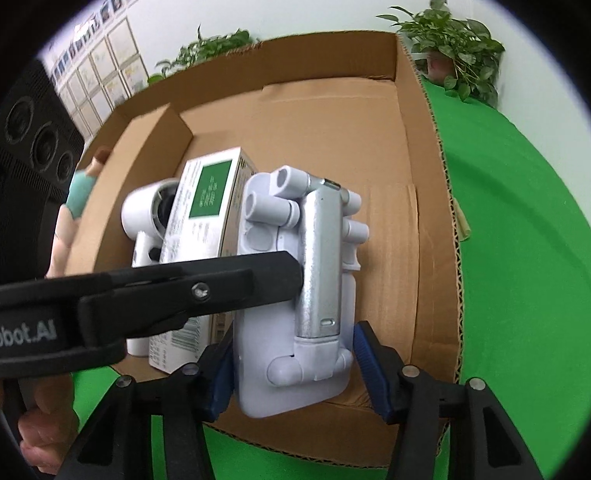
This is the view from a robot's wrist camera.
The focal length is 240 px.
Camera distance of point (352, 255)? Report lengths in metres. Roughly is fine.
Approximately 0.12 metres
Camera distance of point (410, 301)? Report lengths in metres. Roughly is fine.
Approximately 0.14 metres
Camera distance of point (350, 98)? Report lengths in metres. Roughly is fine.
Approximately 0.22 metres
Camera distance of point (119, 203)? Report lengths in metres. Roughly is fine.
Approximately 0.18 metres
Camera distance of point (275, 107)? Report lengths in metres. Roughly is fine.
Approximately 0.25 metres
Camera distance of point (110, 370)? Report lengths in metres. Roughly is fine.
Approximately 0.17 metres
